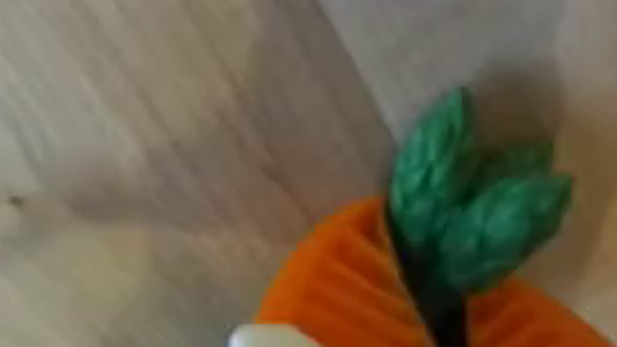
* **the surface at [220, 60] distance from viewpoint:** 16.9 centimeters
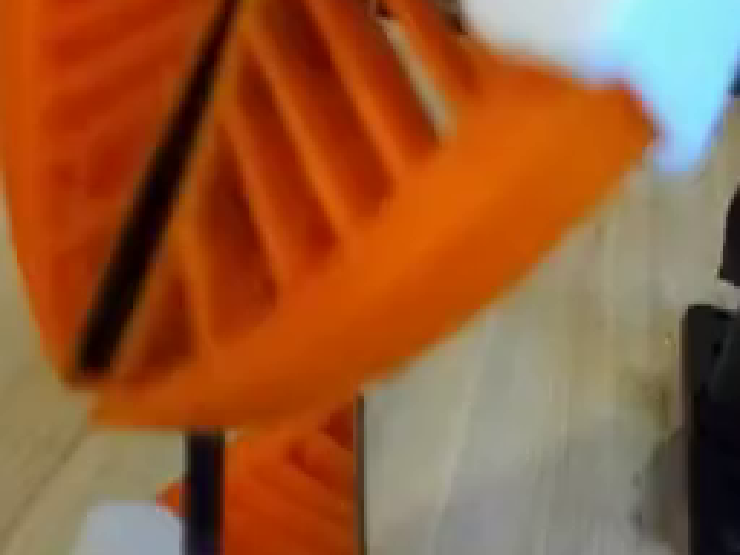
* **the surface at [466, 1] distance from viewpoint:** 10.3 centimeters
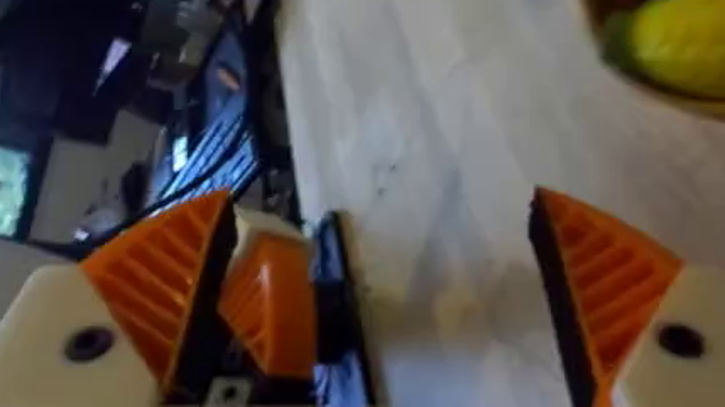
* **the surface at [690, 277] distance from viewpoint:** 10.7 centimeters
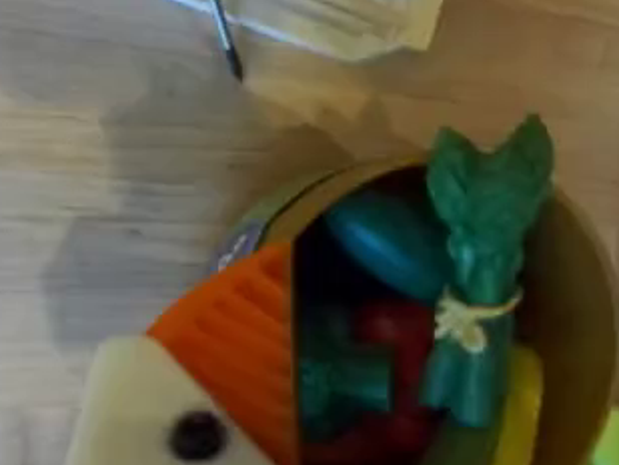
* **the surface at [575, 461] distance from viewpoint:** 25.5 centimeters
